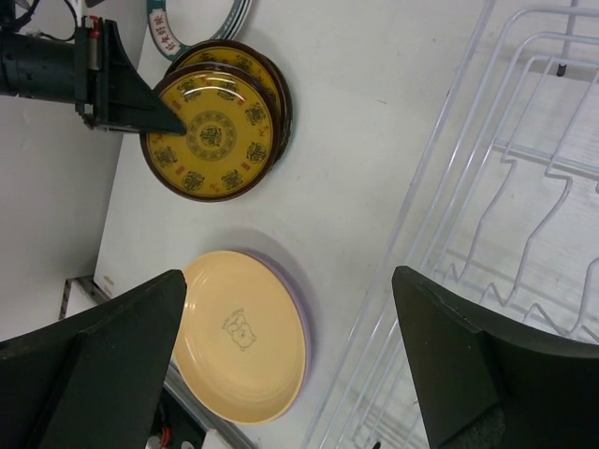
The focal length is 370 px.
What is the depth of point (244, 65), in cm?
38.6
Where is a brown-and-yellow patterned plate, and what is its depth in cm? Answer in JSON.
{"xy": [226, 153], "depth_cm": 41.1}
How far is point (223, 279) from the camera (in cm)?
44.1
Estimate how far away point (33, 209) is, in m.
0.60
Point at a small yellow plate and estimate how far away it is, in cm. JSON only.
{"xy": [240, 346], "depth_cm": 43.9}
